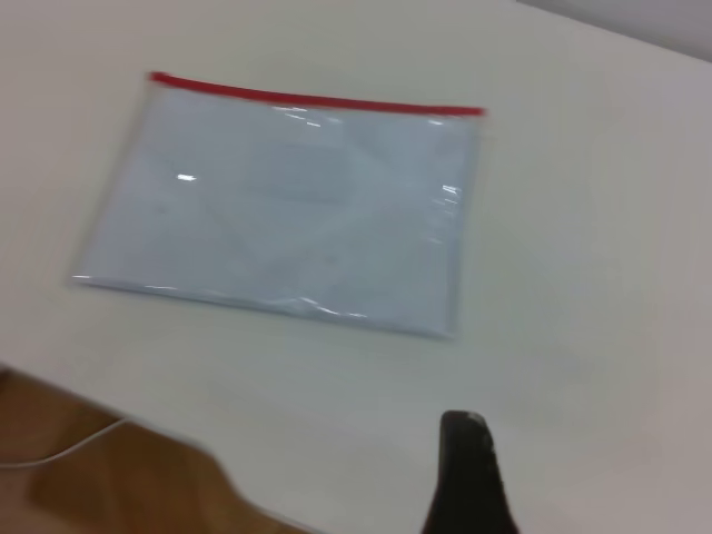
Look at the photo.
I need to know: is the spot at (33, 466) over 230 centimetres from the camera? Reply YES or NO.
NO.
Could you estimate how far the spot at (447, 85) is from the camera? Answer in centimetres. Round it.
67
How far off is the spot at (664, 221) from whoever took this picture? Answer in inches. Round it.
24
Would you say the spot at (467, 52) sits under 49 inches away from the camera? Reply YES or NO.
YES.
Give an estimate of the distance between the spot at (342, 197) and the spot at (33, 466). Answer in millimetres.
844
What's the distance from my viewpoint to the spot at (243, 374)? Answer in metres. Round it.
0.52
